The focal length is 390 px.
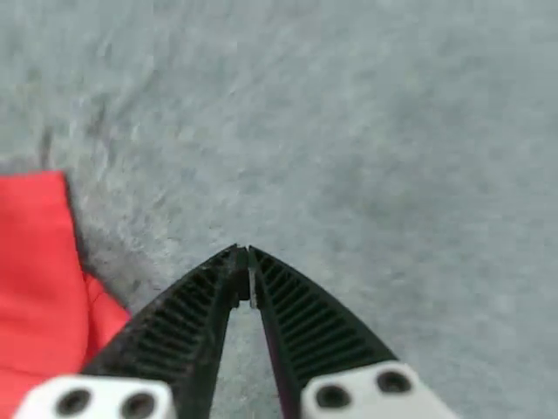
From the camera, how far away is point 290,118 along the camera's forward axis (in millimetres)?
236

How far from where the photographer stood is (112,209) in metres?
0.21

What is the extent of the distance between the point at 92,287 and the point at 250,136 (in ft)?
0.39

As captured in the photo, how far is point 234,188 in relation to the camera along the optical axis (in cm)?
22.8

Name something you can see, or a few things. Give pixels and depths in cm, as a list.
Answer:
- red shirt (35, 263): 19.3 cm

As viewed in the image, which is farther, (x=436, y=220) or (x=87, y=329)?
(x=436, y=220)

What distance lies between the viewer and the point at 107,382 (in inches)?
2.95

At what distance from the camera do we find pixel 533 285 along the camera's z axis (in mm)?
302

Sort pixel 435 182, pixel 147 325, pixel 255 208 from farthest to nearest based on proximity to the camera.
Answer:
pixel 435 182 > pixel 255 208 > pixel 147 325

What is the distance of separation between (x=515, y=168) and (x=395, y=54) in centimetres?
12.4

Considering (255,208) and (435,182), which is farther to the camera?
(435,182)

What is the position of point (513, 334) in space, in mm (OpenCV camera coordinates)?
(182, 99, 301)

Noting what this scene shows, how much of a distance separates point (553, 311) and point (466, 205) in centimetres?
12.3

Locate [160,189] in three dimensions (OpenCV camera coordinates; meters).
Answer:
(-0.062, -0.008, 0.216)

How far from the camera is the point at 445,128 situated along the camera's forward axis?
267 millimetres

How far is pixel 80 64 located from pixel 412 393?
0.674 feet

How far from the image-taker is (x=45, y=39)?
0.640 feet

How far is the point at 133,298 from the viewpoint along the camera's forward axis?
0.22m
